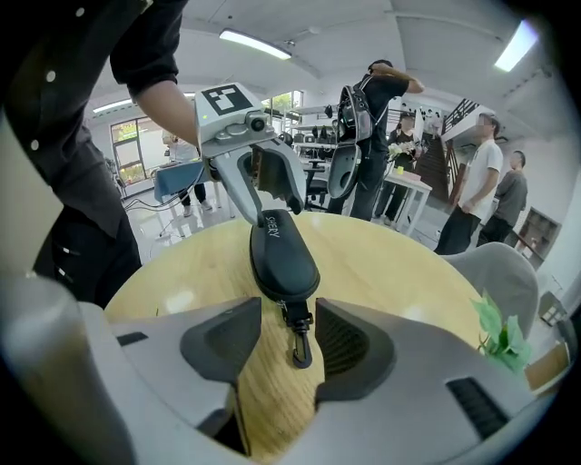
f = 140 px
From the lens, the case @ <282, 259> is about 139 mm away.
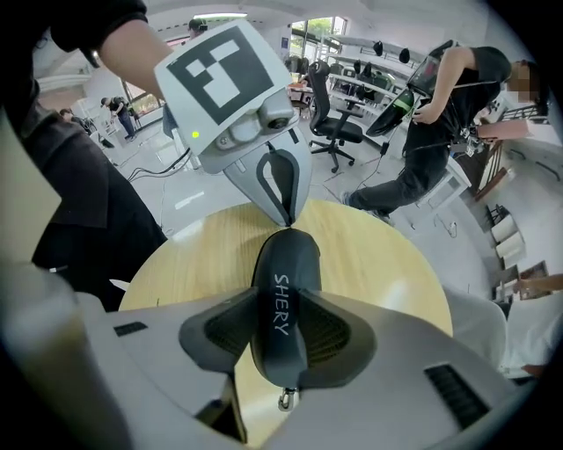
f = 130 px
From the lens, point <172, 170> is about 1363 mm away.
